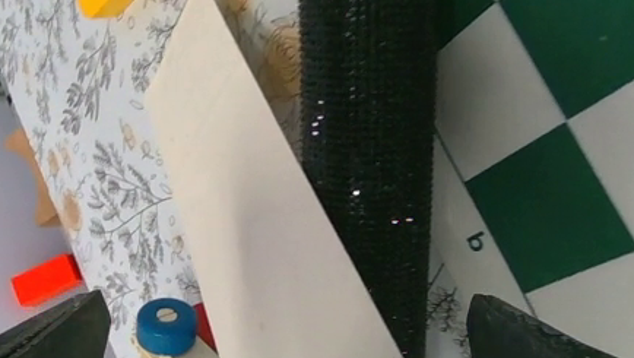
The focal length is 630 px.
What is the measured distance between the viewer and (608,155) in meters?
0.159

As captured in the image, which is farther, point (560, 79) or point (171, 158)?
point (171, 158)

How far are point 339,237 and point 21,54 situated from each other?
0.353 metres

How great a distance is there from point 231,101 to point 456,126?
7.9cm

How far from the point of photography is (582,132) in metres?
0.163

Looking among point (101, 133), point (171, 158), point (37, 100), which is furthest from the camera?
point (37, 100)

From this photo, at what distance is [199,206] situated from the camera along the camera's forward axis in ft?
0.748

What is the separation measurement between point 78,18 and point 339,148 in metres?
0.247

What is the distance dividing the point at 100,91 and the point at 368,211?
23.7 centimetres

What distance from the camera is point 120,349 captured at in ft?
1.385

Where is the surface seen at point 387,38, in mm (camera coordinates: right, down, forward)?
(18, -36, 165)

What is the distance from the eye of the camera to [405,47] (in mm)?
166

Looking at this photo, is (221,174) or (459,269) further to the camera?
(221,174)

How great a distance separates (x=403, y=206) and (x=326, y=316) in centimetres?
3.8

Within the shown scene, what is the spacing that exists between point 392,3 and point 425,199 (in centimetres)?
5.5

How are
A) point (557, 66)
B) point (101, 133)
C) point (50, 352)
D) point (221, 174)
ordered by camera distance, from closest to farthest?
point (50, 352) → point (557, 66) → point (221, 174) → point (101, 133)

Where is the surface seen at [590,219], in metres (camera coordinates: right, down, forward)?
(0.071, 0.011, 0.165)

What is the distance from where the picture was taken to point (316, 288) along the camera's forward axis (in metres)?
0.169

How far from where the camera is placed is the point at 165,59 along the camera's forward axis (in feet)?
0.899

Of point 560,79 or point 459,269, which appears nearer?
point 560,79

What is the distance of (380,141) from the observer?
0.172 meters

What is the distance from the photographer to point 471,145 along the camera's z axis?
0.187 metres

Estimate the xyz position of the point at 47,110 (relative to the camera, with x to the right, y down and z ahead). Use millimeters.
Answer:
(-185, -47, 426)
